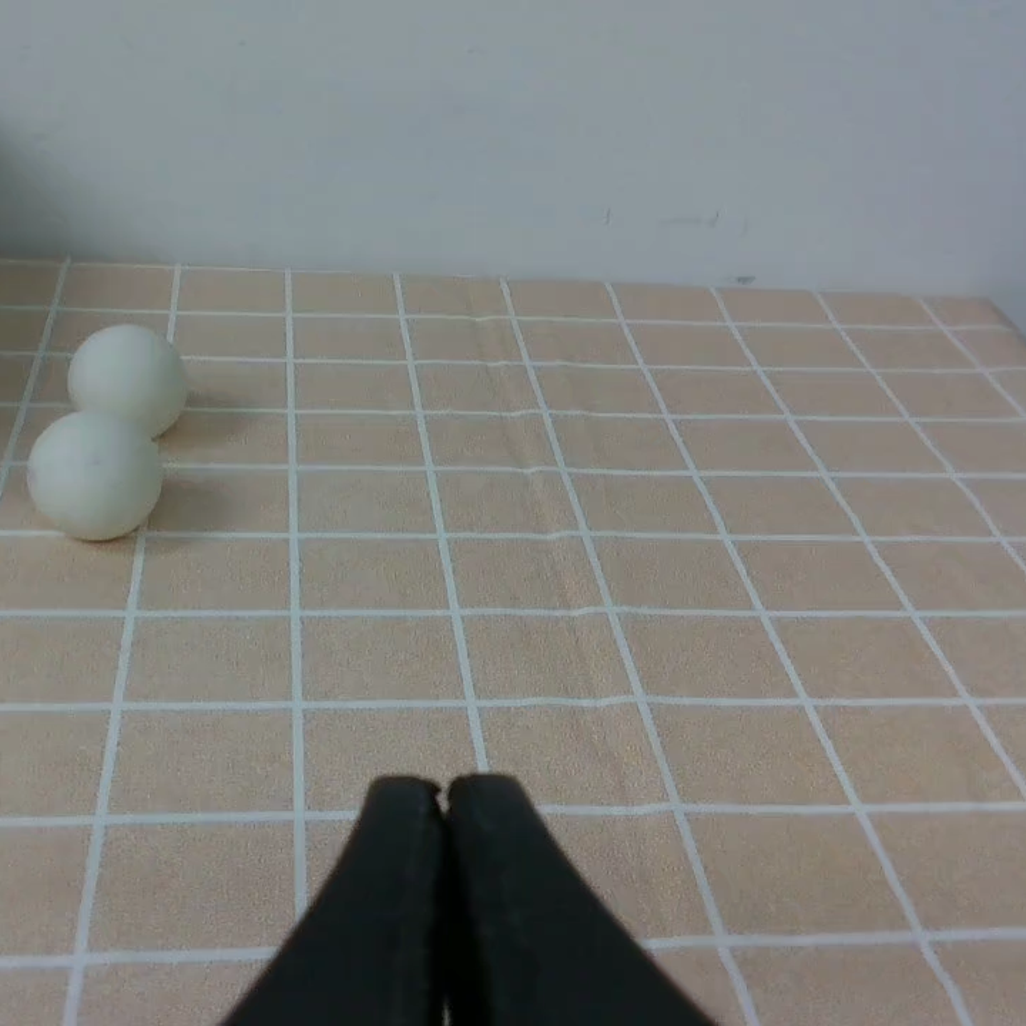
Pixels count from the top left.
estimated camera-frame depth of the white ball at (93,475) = 15 in.
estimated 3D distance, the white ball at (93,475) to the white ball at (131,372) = 2 in.
